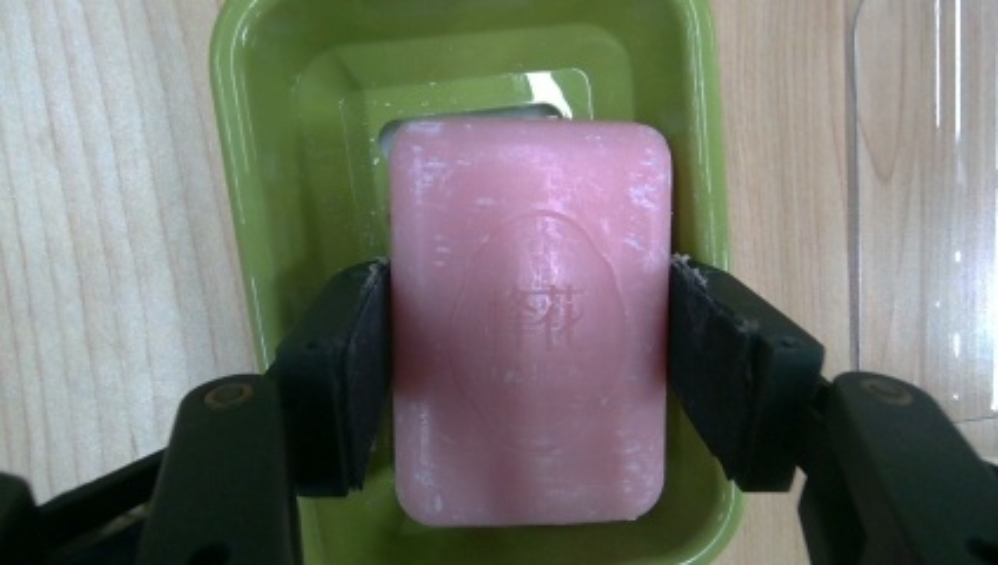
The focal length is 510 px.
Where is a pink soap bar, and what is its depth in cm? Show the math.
Position in the image: (530, 213)
Edge pixels: (530, 121), (530, 523)
Apparent size = 523 - 121 = 402 px
Physical size ≈ 6.4 cm
Depth = focal length × physical size / apparent size = 510 × 6.4 / 402 = 8.1 cm
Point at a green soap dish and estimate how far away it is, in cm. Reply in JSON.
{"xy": [330, 67], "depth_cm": 10.9}
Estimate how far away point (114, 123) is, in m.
0.122
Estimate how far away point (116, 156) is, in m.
0.123
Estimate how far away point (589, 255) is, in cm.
7.8
